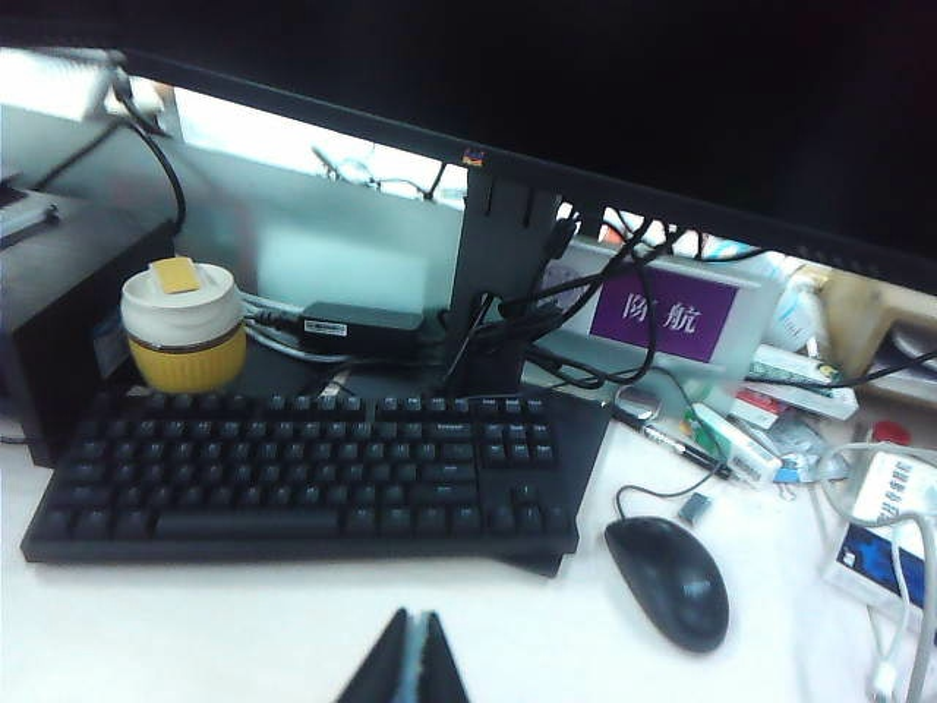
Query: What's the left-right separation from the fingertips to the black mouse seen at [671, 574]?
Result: 138 mm to the right.
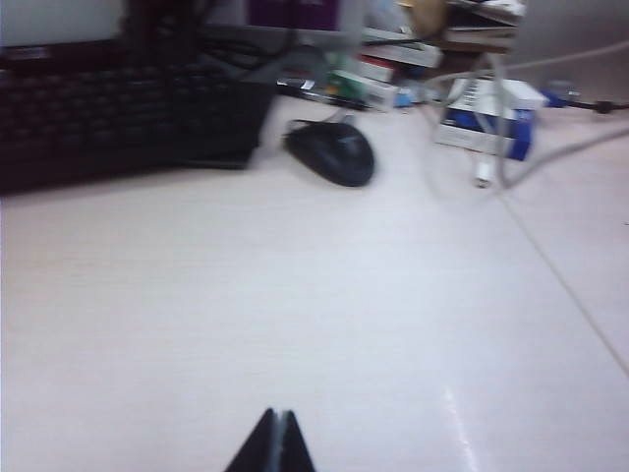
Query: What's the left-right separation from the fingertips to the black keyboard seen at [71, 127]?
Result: 204 mm to the left.
